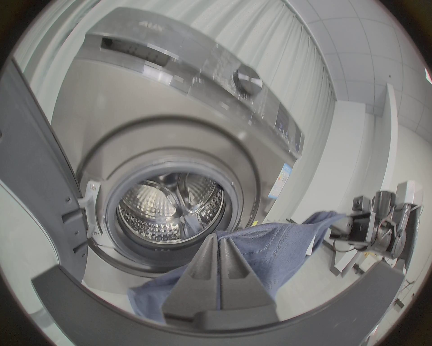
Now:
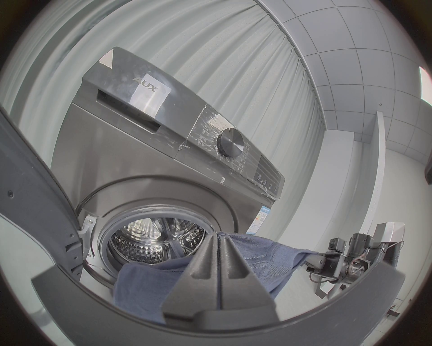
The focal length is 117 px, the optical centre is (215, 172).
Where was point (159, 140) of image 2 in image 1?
[169, 75]
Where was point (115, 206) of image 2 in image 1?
[120, 161]
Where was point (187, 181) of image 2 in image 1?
[203, 124]
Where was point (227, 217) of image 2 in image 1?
[249, 172]
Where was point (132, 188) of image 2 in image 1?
[139, 136]
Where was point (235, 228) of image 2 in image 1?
[257, 188]
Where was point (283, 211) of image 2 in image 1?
[297, 184]
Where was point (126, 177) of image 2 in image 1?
[131, 121]
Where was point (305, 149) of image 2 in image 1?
[316, 119]
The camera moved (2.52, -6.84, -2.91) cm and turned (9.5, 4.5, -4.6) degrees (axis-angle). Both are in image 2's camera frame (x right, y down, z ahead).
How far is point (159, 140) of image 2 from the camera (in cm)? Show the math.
In image 1: (169, 75)
Lens distortion: too large to triangulate
Estimated depth: about 17.6 cm
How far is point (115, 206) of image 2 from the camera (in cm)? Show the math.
In image 1: (120, 161)
Lens distortion: too large to triangulate
Estimated depth: about 17.5 cm
